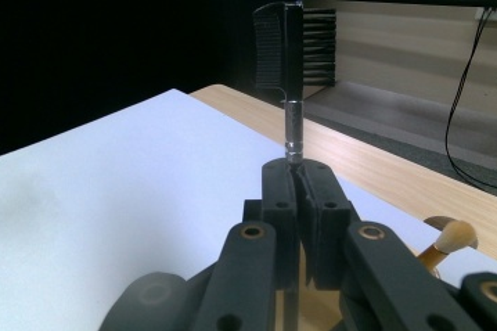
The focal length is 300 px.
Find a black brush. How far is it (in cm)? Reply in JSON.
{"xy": [294, 31], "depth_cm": 9.3}
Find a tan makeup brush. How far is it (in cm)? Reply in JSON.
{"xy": [457, 237], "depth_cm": 11.2}
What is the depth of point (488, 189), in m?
1.227
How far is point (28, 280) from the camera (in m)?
0.279
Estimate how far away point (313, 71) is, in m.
0.100
